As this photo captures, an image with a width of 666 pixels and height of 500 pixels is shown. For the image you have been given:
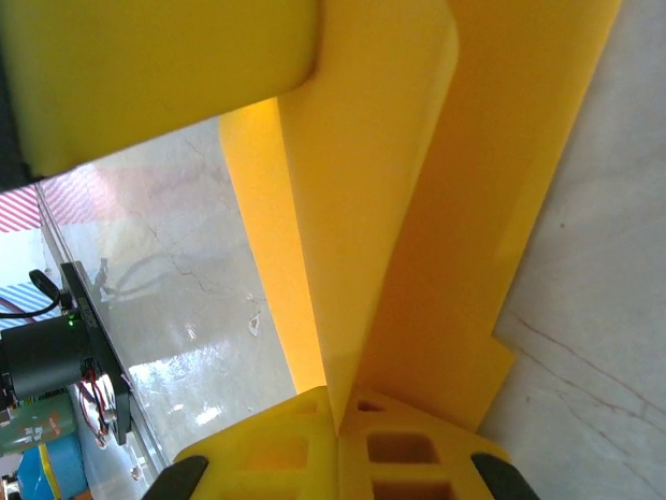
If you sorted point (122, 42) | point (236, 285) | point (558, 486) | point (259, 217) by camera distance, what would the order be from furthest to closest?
point (236, 285)
point (259, 217)
point (558, 486)
point (122, 42)

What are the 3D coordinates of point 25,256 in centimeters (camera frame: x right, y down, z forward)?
(-45.5, 1.0, 61.5)

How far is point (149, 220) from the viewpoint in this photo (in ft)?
0.643

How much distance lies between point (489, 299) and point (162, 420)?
0.243m

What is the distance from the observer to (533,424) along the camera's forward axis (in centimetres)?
6.4

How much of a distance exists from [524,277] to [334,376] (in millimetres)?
41

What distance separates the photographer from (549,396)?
2.42 inches

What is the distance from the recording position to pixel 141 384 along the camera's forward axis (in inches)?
10.90

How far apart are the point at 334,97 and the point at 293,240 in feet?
0.145

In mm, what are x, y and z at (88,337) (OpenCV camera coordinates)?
(-212, 76, 362)

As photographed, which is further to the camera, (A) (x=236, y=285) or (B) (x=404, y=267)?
(A) (x=236, y=285)

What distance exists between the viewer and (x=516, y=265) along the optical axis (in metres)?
0.061

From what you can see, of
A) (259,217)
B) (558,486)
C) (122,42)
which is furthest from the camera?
(259,217)

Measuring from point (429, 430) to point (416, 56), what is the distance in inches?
2.30

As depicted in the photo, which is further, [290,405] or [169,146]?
[169,146]

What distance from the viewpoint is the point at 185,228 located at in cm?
16.2

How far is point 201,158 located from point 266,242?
0.149ft

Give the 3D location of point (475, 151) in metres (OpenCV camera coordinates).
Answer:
(0.020, -0.014, 0.060)

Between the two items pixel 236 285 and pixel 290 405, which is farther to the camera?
pixel 236 285

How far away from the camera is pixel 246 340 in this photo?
0.138 meters

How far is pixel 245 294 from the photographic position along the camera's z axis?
13.2 centimetres

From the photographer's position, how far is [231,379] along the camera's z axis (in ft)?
0.505
